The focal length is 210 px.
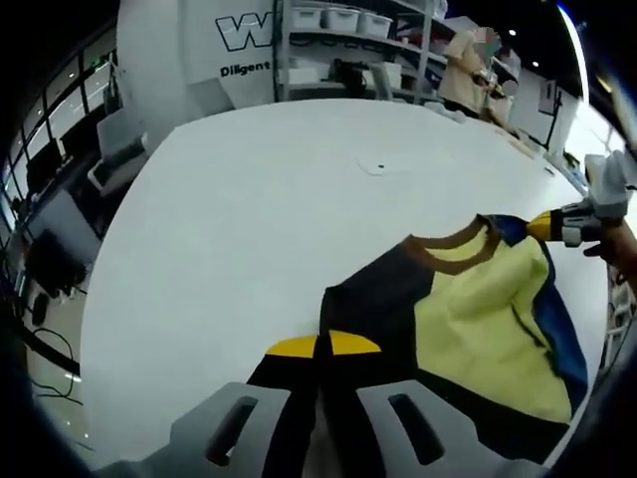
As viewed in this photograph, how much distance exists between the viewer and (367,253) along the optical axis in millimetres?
208

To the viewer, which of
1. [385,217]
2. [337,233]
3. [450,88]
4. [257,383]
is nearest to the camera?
[257,383]

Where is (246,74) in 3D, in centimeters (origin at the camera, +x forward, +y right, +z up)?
(162.2, -81.1, 174.0)

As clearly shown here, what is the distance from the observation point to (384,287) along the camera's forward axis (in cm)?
16.4

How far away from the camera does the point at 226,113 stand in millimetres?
620

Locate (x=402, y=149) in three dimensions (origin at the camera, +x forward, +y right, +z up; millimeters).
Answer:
(393, 167, 186)

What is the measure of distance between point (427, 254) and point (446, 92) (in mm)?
1519

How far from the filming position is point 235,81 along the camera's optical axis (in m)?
1.627

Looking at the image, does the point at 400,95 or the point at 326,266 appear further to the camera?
the point at 400,95

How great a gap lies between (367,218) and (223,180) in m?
0.223

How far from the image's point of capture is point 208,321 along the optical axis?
152 mm

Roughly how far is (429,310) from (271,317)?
12.5cm

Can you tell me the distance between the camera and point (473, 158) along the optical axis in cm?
42.3

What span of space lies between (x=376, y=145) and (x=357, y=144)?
0.040 m

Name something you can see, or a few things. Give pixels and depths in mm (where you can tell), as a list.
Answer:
- shirt [478, 319]: 133 mm
- white table [249, 229]: 225 mm
- person [463, 70]
- brown collar [458, 254]: 194 mm

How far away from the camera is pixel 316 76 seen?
4.842ft

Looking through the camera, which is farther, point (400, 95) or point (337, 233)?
point (400, 95)

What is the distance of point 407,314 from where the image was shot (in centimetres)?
14.5
